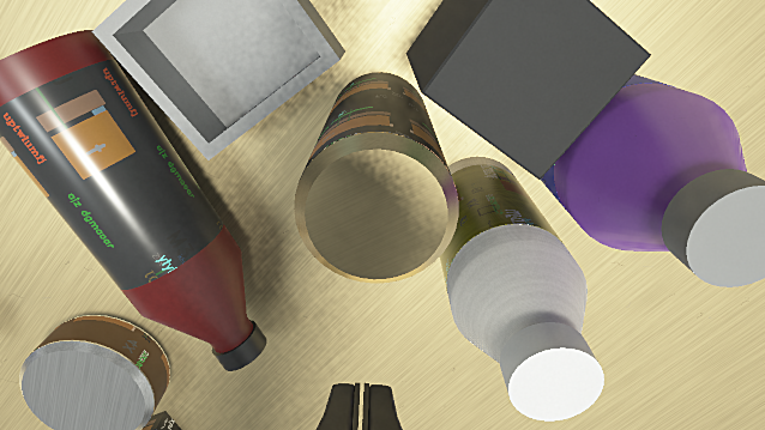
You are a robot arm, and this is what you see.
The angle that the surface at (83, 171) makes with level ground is 15°.
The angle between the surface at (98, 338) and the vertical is 1°.
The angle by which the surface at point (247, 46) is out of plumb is 90°.
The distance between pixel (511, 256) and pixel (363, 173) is 7.0 cm.
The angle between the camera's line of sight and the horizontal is 66°.
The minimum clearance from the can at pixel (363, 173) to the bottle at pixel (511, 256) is 2.1 cm.
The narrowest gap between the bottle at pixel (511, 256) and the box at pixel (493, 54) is 2.8 cm.
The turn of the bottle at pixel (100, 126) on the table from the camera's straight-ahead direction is 25°.
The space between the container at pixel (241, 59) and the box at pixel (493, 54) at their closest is 3.2 cm.
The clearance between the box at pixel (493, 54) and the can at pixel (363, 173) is 1.1 cm.
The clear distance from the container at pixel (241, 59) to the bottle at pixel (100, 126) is 0.5 cm.
